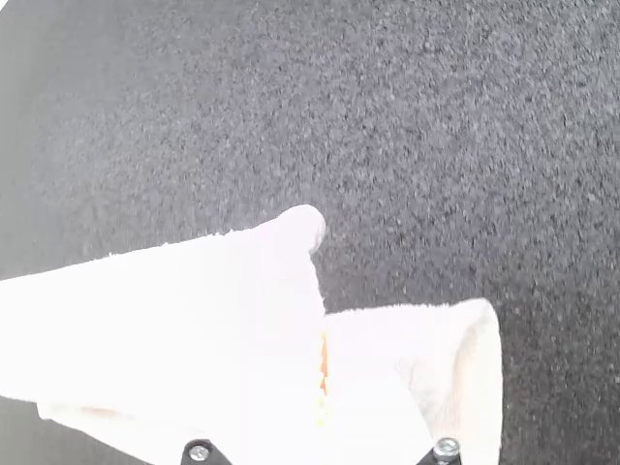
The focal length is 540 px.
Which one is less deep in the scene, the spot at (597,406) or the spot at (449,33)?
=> the spot at (597,406)
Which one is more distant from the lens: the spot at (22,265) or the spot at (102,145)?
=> the spot at (22,265)
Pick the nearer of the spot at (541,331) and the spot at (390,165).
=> the spot at (541,331)
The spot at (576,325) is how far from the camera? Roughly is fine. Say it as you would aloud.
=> nineteen centimetres
